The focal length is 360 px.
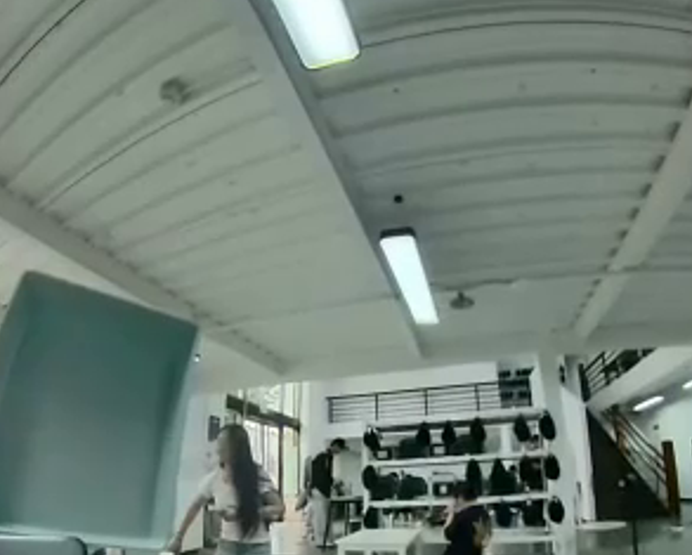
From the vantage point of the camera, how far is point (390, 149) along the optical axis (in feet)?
6.729

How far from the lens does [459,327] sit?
3.967m

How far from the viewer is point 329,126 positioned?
6.366 ft

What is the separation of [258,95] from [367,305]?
2240mm

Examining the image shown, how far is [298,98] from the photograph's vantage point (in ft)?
5.009

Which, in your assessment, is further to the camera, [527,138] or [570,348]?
[570,348]

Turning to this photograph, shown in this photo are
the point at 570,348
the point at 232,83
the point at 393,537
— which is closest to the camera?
the point at 232,83

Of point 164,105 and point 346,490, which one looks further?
point 346,490

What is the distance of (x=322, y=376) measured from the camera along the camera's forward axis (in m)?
4.657

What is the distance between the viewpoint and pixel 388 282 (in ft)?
9.258

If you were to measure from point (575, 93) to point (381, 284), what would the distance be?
2.062 meters

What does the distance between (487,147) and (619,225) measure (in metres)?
1.299

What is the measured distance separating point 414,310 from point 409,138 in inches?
52.92

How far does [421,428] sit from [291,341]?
190.2cm

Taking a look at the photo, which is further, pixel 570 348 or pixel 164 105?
pixel 570 348

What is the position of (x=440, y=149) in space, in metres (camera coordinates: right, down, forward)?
(0.508, -0.733, 2.024)

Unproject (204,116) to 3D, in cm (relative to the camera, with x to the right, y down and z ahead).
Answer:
(-72.5, -85.4, 186.6)

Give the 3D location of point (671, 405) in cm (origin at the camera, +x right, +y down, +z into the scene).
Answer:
(574.8, 181.5, 449.0)

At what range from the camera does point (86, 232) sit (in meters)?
2.540

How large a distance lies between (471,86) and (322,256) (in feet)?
5.348

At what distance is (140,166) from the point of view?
2100 millimetres

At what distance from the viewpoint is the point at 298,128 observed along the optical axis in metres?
1.670

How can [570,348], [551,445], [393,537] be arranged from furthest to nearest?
[570,348] > [551,445] > [393,537]
